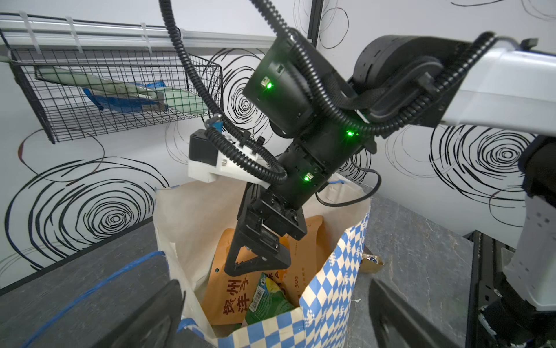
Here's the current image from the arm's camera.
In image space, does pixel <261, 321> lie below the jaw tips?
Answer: yes
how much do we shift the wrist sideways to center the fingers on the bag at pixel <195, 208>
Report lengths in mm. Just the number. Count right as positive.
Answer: -135
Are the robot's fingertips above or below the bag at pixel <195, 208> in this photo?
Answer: below
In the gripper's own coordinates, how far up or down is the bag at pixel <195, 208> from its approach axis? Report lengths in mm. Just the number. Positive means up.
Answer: -107
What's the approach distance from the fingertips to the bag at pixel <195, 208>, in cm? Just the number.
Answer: 21.7
